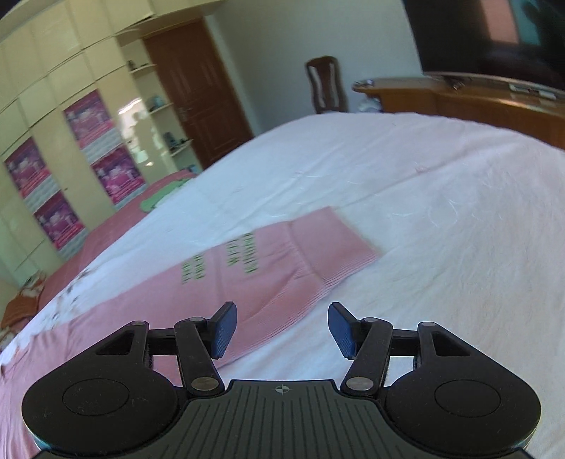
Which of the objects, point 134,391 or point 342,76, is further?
point 342,76

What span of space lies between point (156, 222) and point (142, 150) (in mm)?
2087

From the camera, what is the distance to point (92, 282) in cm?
34.0

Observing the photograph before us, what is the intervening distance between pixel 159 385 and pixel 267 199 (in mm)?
278

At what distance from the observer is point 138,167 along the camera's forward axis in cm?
204.0

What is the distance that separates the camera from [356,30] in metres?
1.34

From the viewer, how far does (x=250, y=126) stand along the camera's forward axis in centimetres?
301.4

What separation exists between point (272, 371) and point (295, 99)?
8.772 ft

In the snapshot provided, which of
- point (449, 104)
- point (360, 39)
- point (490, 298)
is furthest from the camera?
point (360, 39)

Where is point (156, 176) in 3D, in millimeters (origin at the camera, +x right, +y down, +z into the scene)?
(-1165, -631, 2164)

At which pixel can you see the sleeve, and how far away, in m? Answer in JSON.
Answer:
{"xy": [332, 247], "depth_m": 0.214}

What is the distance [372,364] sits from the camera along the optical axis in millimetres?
65

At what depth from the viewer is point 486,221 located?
174 millimetres

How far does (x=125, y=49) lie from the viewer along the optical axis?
1.74 m

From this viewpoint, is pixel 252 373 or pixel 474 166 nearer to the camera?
pixel 252 373

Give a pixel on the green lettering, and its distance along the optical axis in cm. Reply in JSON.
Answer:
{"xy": [247, 258], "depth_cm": 24.2}

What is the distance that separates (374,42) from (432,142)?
5.476 ft

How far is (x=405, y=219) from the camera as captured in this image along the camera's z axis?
0.21 metres

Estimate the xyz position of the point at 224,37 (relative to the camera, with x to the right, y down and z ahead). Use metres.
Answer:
(-0.679, -2.389, 2.289)
